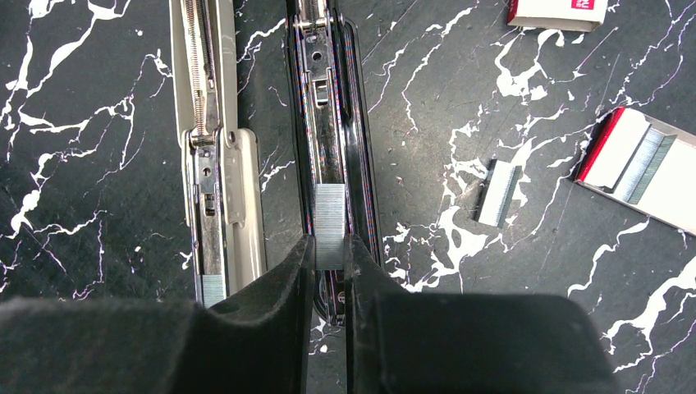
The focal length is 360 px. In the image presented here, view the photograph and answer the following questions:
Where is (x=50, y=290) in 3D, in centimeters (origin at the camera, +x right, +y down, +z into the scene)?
(-17.8, 5.4, 21.1)

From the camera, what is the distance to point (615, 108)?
0.17 meters

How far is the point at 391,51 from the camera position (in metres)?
0.18

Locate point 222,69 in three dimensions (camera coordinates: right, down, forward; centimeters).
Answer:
(-5.8, -6.1, 16.4)

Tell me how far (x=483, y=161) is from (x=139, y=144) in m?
0.18

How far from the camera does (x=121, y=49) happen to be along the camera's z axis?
0.19m

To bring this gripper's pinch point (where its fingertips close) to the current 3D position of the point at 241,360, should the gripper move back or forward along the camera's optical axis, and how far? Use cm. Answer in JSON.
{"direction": "back", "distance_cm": 9.8}

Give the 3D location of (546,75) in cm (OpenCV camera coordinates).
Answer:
(9.7, -6.1, 17.3)

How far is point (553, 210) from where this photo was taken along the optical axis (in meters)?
0.18

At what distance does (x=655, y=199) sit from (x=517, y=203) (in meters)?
0.06

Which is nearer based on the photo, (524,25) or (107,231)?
(524,25)

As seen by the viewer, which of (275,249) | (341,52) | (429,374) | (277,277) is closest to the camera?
(429,374)

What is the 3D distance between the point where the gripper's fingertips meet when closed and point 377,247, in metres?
0.03

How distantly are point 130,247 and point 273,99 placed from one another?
119mm

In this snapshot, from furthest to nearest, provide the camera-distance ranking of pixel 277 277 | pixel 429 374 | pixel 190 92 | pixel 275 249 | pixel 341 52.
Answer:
1. pixel 275 249
2. pixel 190 92
3. pixel 341 52
4. pixel 277 277
5. pixel 429 374

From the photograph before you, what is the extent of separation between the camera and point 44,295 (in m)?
0.21

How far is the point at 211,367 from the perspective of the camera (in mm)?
40

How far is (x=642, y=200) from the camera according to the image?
0.17 metres

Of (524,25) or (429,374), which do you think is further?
(524,25)

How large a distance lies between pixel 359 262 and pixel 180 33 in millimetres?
139

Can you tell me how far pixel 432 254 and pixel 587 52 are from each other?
12.4 centimetres

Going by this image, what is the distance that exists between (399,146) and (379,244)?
0.05 metres

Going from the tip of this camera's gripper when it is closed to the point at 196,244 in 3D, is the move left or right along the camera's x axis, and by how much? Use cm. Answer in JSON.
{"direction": "left", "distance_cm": 6.5}

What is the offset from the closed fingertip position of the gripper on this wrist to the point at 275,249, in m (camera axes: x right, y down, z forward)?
(-0.032, 0.009, 0.045)

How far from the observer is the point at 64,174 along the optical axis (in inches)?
7.96

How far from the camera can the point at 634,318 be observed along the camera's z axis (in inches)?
7.07

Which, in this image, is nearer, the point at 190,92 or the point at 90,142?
the point at 190,92
